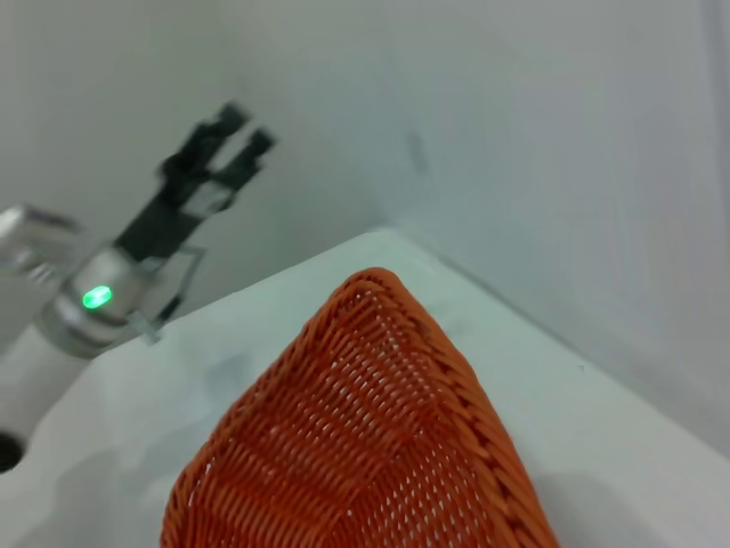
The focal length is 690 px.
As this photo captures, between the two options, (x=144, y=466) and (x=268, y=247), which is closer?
(x=144, y=466)

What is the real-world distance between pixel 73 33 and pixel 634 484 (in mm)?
823

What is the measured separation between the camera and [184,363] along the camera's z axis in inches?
29.75

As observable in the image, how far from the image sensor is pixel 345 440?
491mm

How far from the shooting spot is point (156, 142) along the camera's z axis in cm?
98.0

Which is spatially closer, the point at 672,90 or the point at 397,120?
the point at 672,90

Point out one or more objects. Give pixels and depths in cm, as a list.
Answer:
- basket (365, 446): 49.1 cm
- green light (97, 297): 48.9 cm

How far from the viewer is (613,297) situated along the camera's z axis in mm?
482

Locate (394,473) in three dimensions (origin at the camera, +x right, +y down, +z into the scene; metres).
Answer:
(0.015, 0.138, 0.485)

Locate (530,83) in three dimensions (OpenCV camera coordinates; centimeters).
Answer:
(10.5, -12.7, 46.0)

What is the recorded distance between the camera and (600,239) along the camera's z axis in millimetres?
464

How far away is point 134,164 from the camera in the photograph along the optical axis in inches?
38.40

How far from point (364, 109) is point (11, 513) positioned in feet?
1.74

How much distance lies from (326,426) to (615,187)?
0.822 feet

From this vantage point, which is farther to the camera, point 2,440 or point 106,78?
point 106,78

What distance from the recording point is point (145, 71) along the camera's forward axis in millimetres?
941

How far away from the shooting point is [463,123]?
575mm

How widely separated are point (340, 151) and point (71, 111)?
35.4 cm
